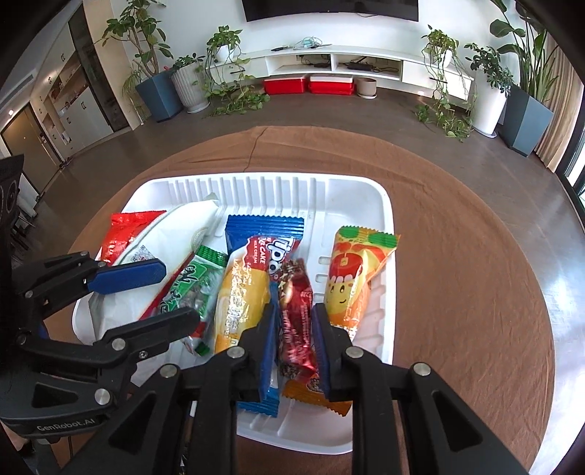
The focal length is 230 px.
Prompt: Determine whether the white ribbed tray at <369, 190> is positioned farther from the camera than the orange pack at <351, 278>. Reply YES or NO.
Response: YES

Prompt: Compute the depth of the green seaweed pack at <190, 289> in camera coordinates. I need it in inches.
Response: 5.7 in

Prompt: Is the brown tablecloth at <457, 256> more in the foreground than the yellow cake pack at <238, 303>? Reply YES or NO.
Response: NO

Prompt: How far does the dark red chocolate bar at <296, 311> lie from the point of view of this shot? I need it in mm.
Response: 110 mm

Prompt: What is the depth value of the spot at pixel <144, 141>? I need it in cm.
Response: 156.3 cm

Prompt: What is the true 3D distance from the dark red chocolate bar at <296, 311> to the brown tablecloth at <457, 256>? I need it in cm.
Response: 15.1 cm

